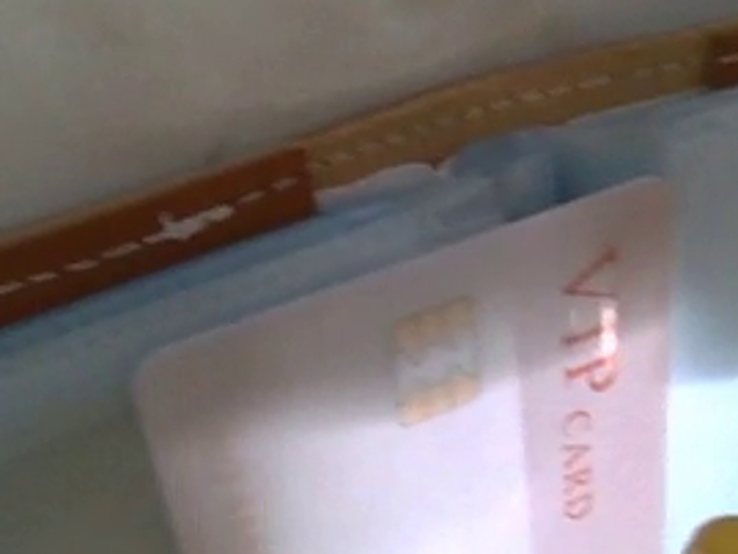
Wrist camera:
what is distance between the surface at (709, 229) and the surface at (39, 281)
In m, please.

~0.06 m

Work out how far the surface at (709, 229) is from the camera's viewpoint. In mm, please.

~108 mm

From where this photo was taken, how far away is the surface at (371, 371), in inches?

~4 in

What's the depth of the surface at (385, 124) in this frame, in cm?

~10 cm

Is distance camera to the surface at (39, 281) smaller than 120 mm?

yes

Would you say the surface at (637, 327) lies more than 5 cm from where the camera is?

yes

